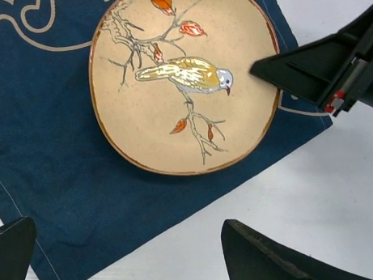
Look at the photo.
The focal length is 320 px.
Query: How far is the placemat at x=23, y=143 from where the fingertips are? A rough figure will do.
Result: Something like 25 cm.
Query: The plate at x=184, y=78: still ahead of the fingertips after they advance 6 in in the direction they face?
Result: Yes.
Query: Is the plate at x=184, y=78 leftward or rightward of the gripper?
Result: That's right.
